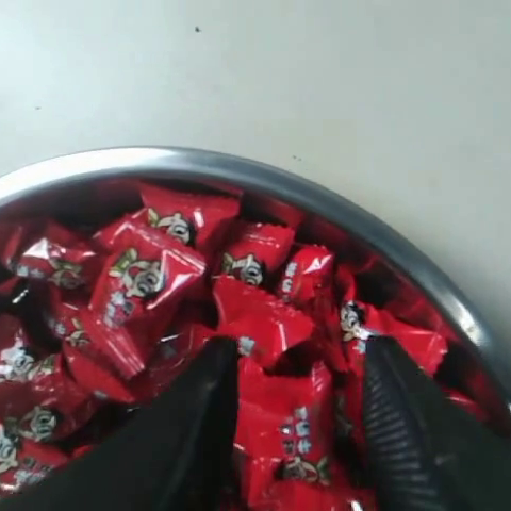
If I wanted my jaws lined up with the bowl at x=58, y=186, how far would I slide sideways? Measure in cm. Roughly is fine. Left by 7 cm.
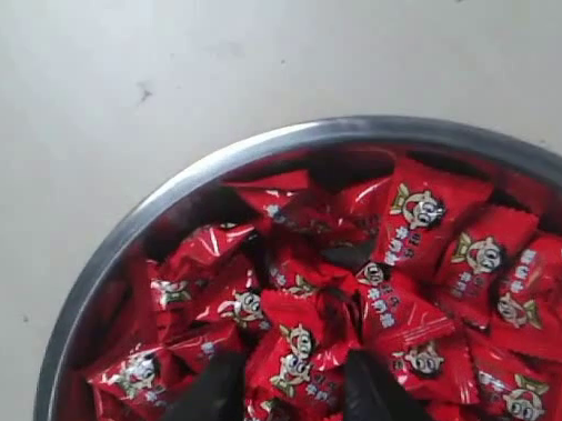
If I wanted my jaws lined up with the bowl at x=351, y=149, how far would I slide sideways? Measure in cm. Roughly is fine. Right by 2 cm.
